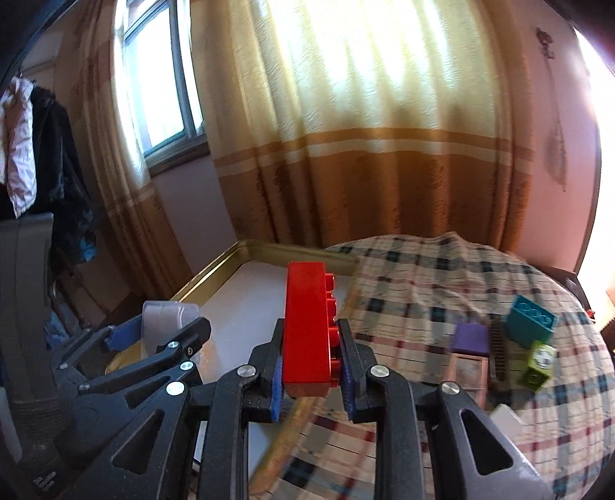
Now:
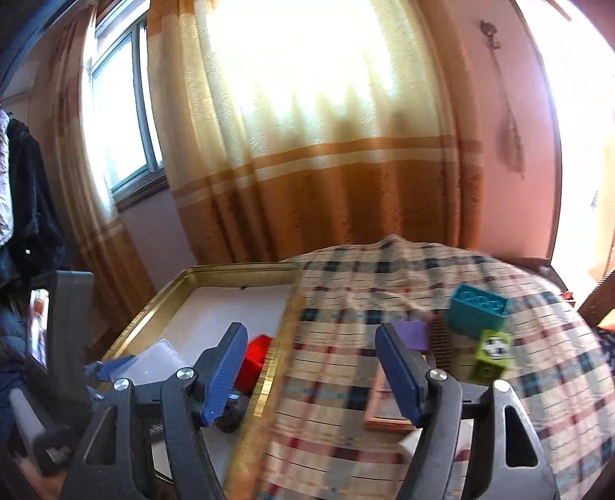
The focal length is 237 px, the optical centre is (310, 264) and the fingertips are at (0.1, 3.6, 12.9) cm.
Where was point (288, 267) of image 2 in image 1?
[349, 253]
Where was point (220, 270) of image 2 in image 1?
[274, 248]
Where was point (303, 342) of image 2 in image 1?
[372, 333]
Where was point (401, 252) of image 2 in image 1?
[460, 251]
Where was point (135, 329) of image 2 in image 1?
[179, 301]
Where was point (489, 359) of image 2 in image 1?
[538, 368]
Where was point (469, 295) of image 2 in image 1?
[525, 306]
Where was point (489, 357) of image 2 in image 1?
[538, 366]
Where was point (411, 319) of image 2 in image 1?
[470, 320]
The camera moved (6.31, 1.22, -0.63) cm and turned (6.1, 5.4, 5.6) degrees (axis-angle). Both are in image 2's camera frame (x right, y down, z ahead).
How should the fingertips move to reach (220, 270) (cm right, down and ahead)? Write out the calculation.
Match in image 1: (274, 248)
Lens distortion: too large to triangulate
Depth by eye ≈ 34.9 cm
Right of the camera ≈ -13.9 cm
Down from the camera ≈ 0.9 cm
From the fingertips = (right, down, depth) − fingertips = (-13.9, 0.9, 34.9) − (0.1, 3.6, 12.9) = (-14.0, -2.7, 22.0) cm
Between the fingers? no
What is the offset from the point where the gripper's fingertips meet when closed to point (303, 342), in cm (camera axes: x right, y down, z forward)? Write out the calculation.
Match in image 1: (372, 333)
Lens distortion: too large to triangulate
Depth by eye ≈ 25.7 cm
Right of the camera ≈ -0.8 cm
Down from the camera ≈ 8.7 cm
From the fingertips = (right, down, depth) − fingertips = (-0.8, 8.7, 25.7) − (0.1, 3.6, 12.9) = (-0.9, 5.1, 12.8) cm
Between the fingers? no
